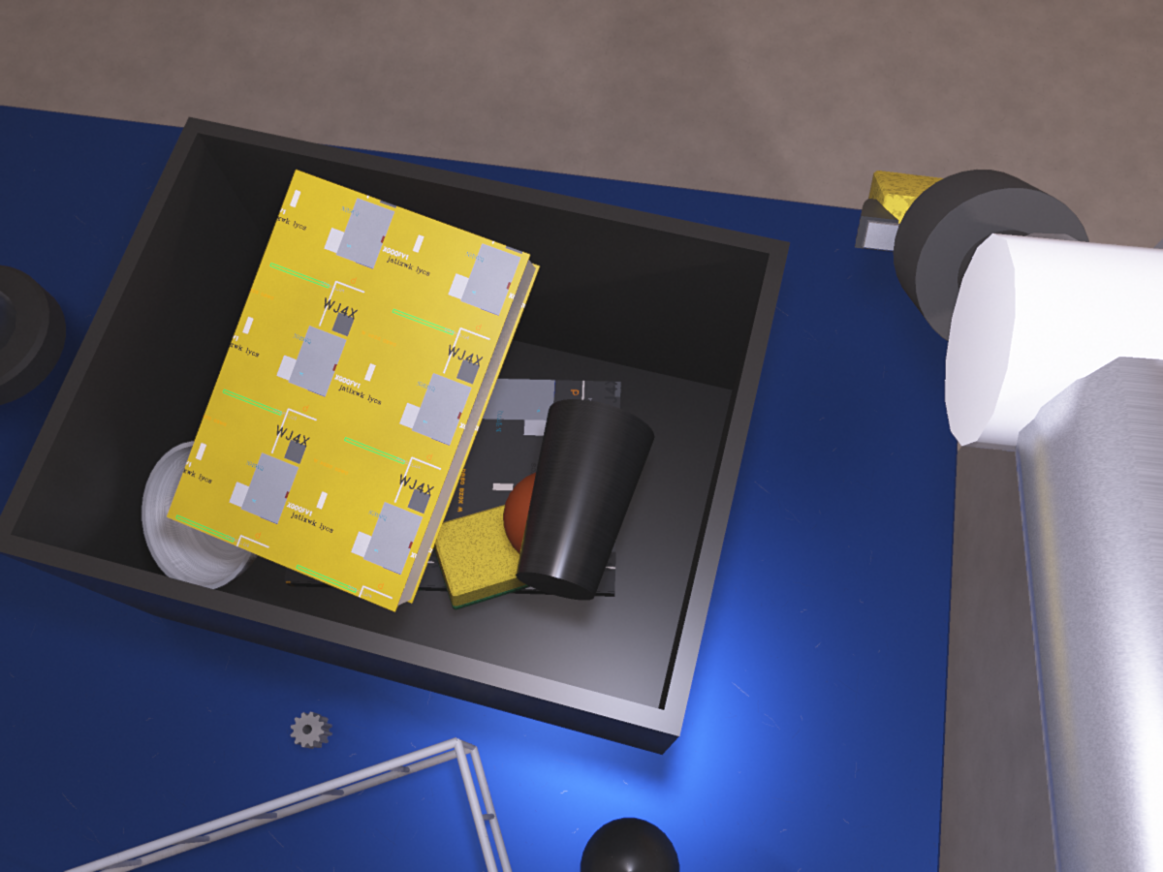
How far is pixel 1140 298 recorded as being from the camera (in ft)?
1.11

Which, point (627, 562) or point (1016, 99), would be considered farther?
point (1016, 99)

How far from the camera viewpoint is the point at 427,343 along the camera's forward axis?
1.918 feet

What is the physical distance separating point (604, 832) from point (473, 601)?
18.1 centimetres

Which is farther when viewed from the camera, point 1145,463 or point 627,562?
point 627,562

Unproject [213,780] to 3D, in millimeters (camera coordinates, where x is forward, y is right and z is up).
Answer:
(732, -267, -250)

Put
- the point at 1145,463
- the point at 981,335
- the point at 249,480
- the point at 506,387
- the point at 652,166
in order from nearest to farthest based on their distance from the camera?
the point at 1145,463 < the point at 981,335 < the point at 249,480 < the point at 506,387 < the point at 652,166

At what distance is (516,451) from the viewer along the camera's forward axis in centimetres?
79.1

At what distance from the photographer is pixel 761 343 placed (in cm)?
59.4

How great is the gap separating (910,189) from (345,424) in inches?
14.49

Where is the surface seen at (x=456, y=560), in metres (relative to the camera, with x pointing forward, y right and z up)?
(0.716, -0.088, -0.088)

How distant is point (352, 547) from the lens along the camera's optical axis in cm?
58.7

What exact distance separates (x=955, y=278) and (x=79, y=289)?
729mm

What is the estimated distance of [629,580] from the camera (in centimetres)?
76.8

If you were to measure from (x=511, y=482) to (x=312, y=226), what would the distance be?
10.54 inches

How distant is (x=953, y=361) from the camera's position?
40.8cm

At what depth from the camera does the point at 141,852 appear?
2.098 feet
